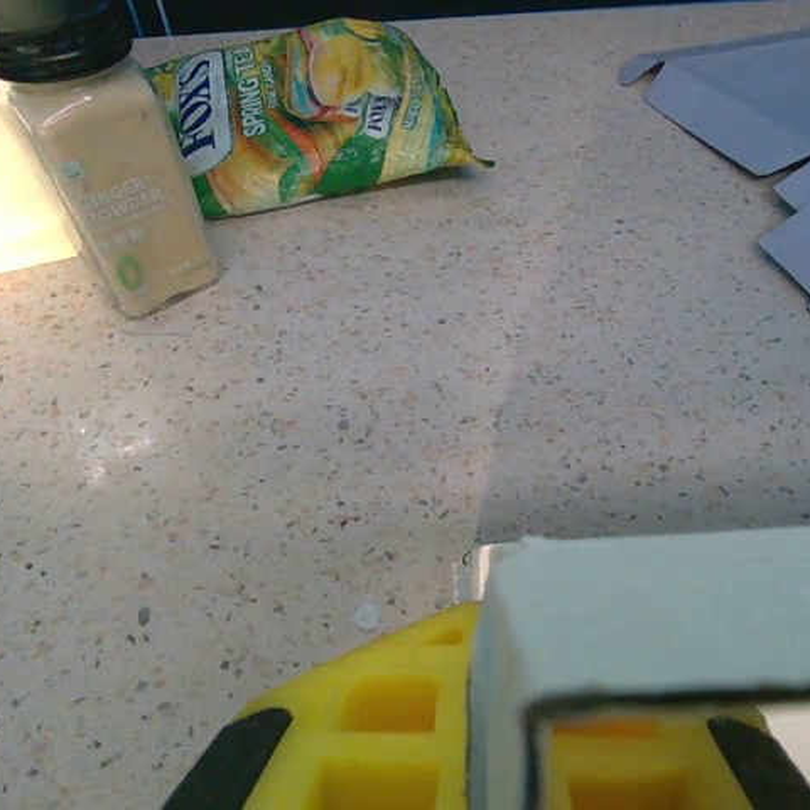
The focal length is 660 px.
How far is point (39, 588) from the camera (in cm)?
19.1
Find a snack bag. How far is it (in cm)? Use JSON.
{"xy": [326, 108], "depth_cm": 31.0}
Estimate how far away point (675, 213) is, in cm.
32.5
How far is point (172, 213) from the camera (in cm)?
24.2
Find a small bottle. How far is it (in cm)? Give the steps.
Pixel: (93, 118)
Edges: (43, 163), (166, 112)
Size in the image = √((166 - 43)² + (163 - 112)²) = 133 px
Actual size ≈ 4.1 cm
Distance from the camera = focal length · actual size / size in the image = 660 · 4.1 / 133 = 20.3 cm
